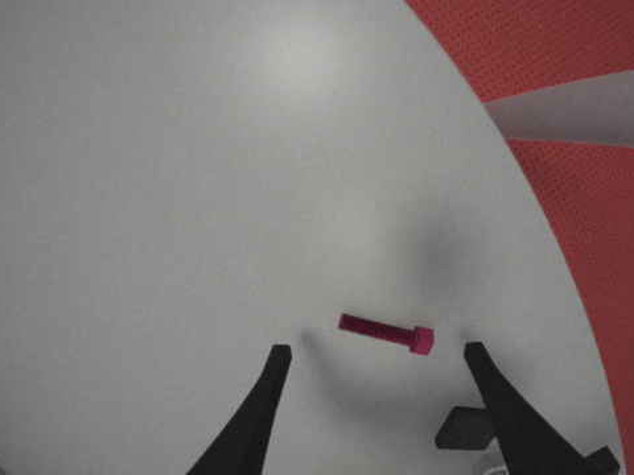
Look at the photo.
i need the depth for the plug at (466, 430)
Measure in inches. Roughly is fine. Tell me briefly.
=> Roughly 8 inches.
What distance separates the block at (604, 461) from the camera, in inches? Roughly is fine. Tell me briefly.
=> It's roughly 8 inches from the lens.
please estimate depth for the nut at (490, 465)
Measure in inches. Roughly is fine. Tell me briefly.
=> About 8 inches from the camera.
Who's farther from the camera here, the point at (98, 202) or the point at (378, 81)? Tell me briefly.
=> The point at (98, 202) is deeper.
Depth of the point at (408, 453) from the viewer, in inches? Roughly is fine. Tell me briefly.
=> It's roughly 9 inches from the lens.
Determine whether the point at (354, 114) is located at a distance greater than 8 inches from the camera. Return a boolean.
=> false
